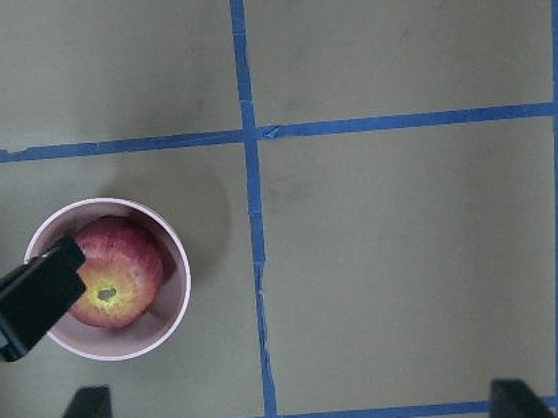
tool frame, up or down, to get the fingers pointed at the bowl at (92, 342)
down
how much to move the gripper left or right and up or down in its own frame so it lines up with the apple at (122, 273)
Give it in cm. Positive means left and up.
[+10.3, -3.8]
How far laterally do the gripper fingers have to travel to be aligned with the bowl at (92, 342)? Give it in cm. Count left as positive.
+13.1
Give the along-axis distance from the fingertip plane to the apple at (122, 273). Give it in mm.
263
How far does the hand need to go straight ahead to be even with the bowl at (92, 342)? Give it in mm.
288
